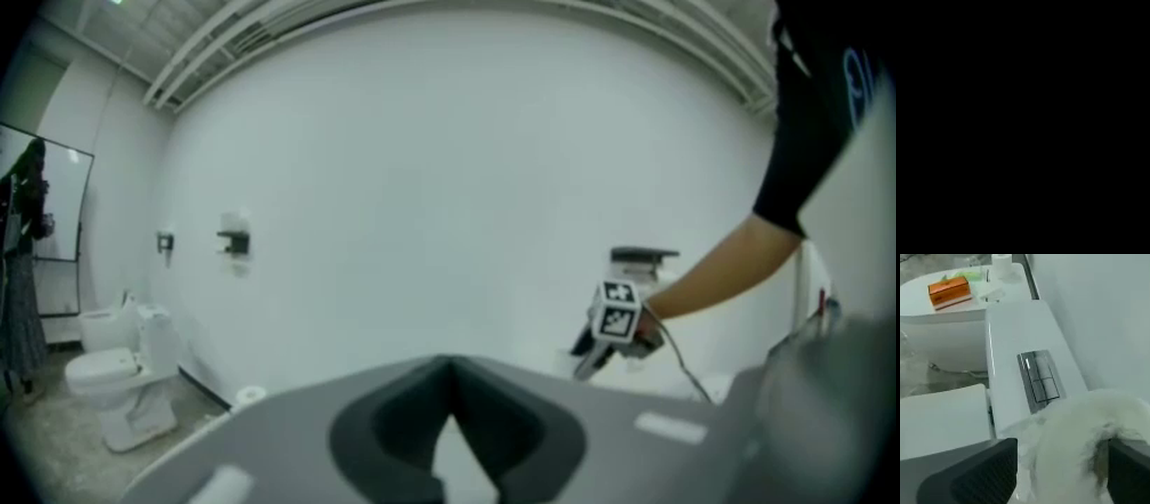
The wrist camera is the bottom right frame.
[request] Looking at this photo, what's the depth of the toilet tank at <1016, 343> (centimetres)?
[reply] The toilet tank at <1016, 343> lies at roughly 25.1 centimetres from the camera.
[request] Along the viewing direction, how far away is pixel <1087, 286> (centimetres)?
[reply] From the viewpoint of this photo, pixel <1087, 286> is 54.8 centimetres away.
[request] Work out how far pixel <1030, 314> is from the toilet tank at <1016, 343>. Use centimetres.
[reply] Pixel <1030, 314> and the toilet tank at <1016, 343> are 7.4 centimetres apart.
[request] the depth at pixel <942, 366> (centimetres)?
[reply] The depth of pixel <942, 366> is 89.4 centimetres.
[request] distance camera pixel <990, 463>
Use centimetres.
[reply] The range from the camera to pixel <990, 463> is 7.8 centimetres.
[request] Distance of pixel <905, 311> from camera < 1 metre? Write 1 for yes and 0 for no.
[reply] 1
